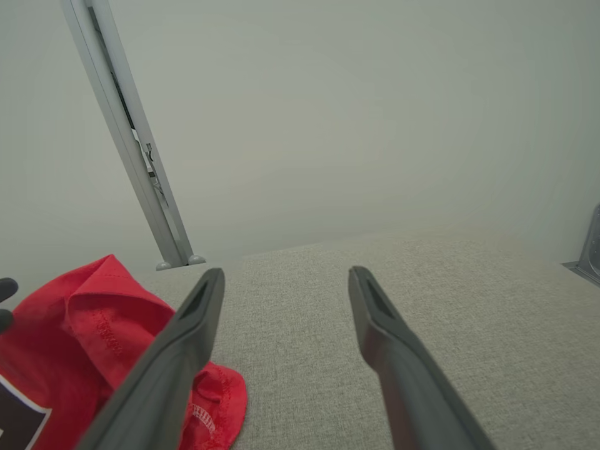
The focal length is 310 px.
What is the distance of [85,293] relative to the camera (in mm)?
152

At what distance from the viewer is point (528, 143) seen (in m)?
0.662

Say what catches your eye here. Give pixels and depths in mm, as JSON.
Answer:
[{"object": "slanted metal post", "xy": [132, 155], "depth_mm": 615}, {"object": "garment", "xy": [89, 325], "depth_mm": 153}]

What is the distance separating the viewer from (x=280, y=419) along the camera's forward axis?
0.613 ft

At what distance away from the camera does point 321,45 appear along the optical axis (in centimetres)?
57.3

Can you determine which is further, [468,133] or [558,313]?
[468,133]

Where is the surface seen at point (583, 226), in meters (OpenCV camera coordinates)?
(0.670, 0.004, 0.745)

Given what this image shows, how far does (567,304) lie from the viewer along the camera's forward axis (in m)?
0.265

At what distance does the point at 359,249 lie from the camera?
0.396m

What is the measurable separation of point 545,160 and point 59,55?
973 millimetres

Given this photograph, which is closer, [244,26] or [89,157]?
[244,26]

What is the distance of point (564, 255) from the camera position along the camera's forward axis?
76.4 cm

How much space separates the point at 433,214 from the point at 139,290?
2.197 ft

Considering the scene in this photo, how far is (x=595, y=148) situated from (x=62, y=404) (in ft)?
3.124

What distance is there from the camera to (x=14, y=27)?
509 mm

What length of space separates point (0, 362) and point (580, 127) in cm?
93.2

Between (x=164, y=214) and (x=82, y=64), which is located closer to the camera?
(x=82, y=64)

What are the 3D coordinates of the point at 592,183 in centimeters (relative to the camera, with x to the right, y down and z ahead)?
(64.9, -9.2, 70.3)
